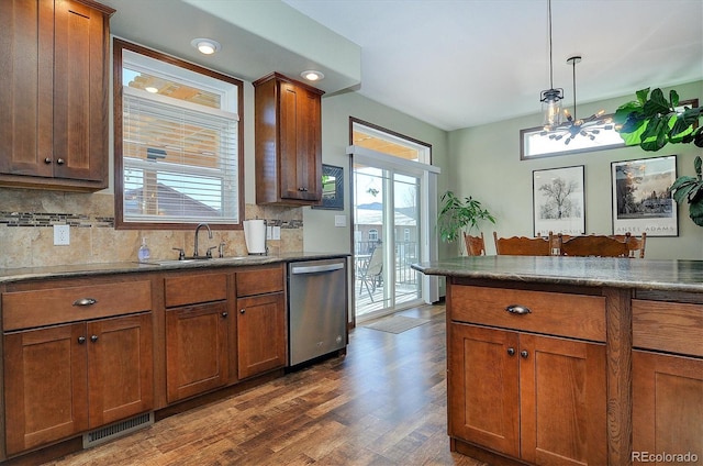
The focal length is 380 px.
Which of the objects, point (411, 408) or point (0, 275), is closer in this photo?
point (0, 275)

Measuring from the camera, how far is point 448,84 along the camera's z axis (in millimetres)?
4453

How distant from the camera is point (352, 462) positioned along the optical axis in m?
1.84

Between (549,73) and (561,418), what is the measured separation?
3.86 m

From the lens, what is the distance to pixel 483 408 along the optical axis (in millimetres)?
1729

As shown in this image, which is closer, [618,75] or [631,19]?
[631,19]

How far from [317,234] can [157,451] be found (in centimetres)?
248

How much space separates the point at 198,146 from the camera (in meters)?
3.14

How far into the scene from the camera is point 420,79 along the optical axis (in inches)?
169

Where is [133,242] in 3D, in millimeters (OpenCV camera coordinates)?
(-1535, 66, 2678)

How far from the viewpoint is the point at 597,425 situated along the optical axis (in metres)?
1.45

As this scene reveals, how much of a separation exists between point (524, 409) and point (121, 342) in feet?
6.76

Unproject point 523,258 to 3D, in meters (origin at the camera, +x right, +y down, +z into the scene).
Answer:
(1.04, 0.16, 2.30)

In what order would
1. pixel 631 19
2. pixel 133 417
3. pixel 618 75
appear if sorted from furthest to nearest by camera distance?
pixel 618 75, pixel 631 19, pixel 133 417

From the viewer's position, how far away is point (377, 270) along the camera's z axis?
5.07 metres

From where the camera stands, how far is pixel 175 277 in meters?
2.33

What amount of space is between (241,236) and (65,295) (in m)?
1.53

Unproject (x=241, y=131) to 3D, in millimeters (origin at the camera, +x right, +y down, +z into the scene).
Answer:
(-973, -896, 3354)

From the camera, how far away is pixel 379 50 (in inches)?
142

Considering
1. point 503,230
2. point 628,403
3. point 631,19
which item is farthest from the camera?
point 503,230

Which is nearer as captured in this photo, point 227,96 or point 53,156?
point 53,156

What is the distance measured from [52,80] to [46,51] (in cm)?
16

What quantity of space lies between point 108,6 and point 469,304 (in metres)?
2.66
